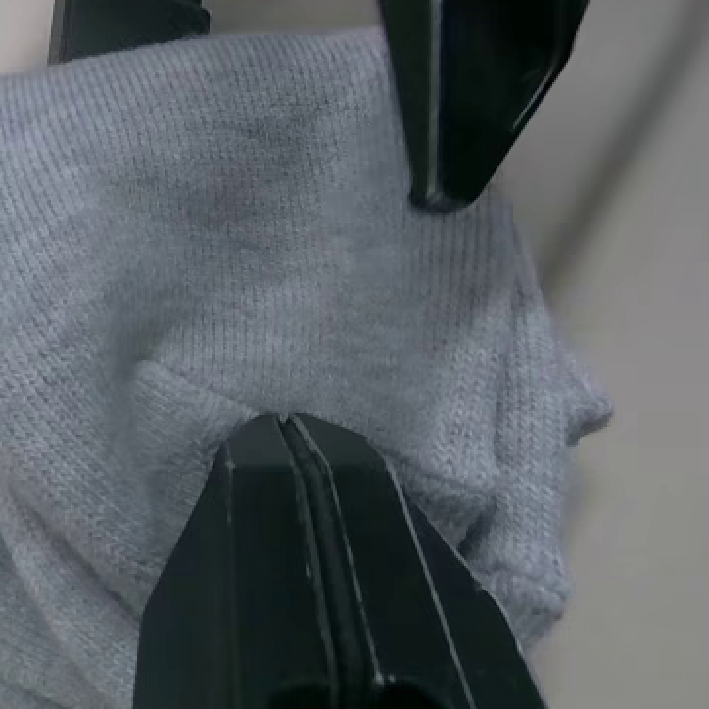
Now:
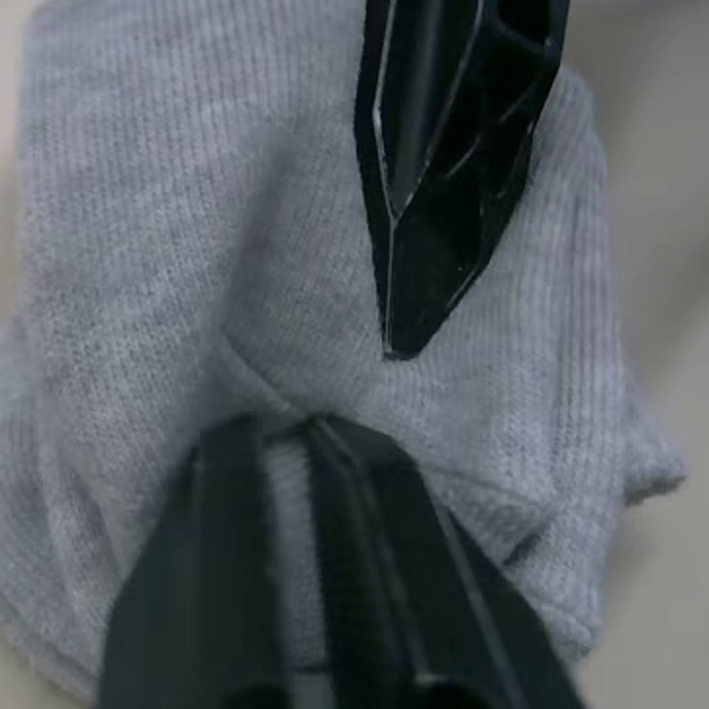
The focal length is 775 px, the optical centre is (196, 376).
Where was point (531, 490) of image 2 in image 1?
[473, 477]
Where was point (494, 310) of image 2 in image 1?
[423, 300]
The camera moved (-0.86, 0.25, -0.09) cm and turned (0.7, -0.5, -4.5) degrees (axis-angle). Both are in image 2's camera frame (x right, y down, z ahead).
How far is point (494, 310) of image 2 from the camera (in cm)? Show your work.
Same point in image 1: (423, 300)
Lens distortion: small
Without the rotation = (423, 300) rotated by (-0.7, 0.5, 4.5) degrees = (435, 328)
Disparity in x = 435 - 494 = -59 px
Pixels from centre = 435 - 196 = 239 px
Depth = (focal length * move right - pixels from centre * move ahead) / disparity = (775 * (-0.86) - 239 * (-0.09)) / (-59) = (-666.5 - (-21.51)) / (-59) = -644.99 / (-59) = 10.9 cm
